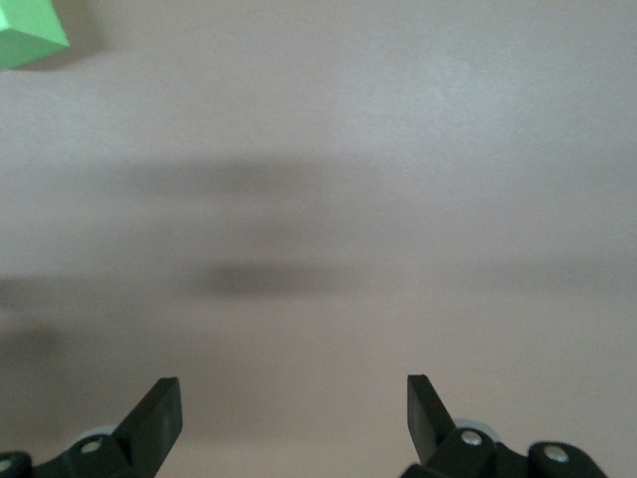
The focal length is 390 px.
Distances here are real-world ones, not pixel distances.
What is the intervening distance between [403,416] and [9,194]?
1.425ft

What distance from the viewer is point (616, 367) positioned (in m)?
0.359

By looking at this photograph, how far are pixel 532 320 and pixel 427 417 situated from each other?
0.283 meters

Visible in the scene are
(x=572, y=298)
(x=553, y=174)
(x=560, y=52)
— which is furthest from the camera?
(x=572, y=298)

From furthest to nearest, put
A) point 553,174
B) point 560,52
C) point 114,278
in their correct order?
1. point 114,278
2. point 553,174
3. point 560,52

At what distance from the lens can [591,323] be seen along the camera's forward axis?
34.9 centimetres

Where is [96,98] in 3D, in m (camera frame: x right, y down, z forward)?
(-0.191, -0.121, 0.325)

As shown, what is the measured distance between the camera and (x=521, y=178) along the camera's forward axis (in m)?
0.320

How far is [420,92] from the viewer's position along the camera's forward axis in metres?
0.307

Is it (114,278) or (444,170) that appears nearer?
(444,170)

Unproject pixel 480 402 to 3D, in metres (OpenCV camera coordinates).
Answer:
(0.158, 0.161, 0.379)

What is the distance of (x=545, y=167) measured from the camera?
12.44 inches

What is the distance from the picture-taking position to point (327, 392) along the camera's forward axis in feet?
1.270

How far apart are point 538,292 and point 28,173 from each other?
1.557ft

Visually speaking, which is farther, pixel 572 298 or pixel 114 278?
pixel 114 278

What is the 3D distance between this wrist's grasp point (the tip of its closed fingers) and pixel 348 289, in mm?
196

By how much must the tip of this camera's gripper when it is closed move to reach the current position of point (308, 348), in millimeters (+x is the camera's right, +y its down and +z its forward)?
(-2, 45, 211)

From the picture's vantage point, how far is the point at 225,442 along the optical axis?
413mm

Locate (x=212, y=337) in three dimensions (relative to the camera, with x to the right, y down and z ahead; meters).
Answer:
(-0.107, 0.095, 0.379)

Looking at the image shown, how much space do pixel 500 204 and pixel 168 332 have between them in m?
0.331

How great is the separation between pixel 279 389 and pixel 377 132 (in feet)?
0.874

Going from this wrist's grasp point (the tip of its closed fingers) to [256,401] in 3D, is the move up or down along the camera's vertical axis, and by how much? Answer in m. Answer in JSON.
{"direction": "down", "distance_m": 0.107}

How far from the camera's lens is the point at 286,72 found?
0.310 metres

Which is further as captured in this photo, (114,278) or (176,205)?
(114,278)

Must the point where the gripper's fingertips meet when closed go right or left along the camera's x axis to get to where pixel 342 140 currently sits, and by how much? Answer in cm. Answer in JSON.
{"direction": "right", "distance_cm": 2.9}

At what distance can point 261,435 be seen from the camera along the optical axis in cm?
40.6

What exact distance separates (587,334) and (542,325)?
0.139 feet
